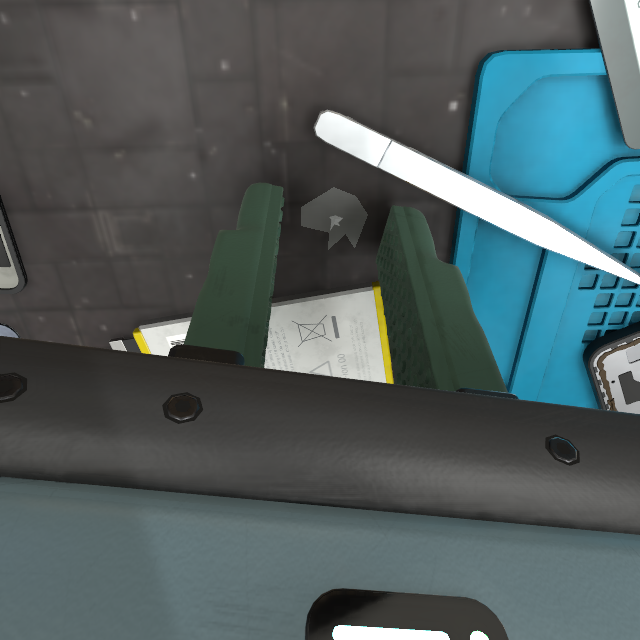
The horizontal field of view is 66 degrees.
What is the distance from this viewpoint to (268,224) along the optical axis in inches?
4.85

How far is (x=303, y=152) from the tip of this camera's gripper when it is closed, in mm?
24

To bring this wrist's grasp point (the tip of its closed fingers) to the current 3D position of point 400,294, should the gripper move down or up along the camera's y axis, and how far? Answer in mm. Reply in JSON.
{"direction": "down", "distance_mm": 23}

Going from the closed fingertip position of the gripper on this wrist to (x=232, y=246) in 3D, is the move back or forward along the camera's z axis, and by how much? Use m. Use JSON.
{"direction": "back", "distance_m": 0.038}

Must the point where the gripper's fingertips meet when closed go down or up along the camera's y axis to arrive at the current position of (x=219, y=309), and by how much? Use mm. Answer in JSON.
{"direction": "down", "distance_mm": 27}

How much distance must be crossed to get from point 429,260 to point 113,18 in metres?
0.105

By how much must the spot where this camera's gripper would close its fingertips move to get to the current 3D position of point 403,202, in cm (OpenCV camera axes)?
(2.4, -0.9, 1.0)

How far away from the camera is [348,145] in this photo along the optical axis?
0.142 meters

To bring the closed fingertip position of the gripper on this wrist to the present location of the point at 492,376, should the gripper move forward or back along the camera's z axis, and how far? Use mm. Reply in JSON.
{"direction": "back", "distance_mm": 56}

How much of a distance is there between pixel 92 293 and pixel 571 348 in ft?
0.595

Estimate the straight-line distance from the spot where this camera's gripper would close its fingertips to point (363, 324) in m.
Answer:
0.045

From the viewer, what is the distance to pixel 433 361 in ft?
0.311

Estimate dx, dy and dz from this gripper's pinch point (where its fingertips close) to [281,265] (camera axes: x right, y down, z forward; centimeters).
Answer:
(-1.7, 1.0, 2.1)

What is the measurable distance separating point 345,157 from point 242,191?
34 millimetres

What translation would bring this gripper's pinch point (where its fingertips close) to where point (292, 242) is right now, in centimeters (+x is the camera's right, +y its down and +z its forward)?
(-1.3, 0.3, 1.6)

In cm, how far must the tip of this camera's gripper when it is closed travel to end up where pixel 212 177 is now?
4.1

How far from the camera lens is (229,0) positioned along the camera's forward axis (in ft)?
0.421

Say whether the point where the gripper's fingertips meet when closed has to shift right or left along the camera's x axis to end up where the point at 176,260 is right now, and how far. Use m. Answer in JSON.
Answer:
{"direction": "left", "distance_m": 0.053}

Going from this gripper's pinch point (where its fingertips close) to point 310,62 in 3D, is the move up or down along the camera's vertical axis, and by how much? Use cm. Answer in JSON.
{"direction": "up", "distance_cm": 4.3}

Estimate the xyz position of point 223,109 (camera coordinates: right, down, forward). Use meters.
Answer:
(-0.028, -0.062, 0.143)
